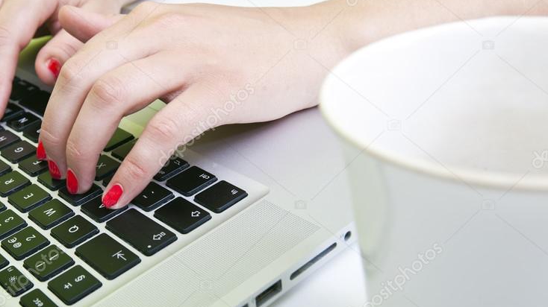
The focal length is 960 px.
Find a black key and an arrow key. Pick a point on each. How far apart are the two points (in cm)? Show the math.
Black key: at (141, 232), depth ≈ 47.5 cm
Arrow key: at (182, 214), depth ≈ 48.2 cm
Offset across the image ≈ 2.2 cm
Depth offset = 48.2 - 47.5 = 0.7 cm
Total distance = √(offset across the image² + depth offset²) = √(2.2² + 0.7²) = 2.3 cm
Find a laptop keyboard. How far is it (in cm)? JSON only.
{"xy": [25, 192], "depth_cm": 52.0}
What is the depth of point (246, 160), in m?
0.528
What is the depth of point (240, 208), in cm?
48.3
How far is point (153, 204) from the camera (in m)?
0.494
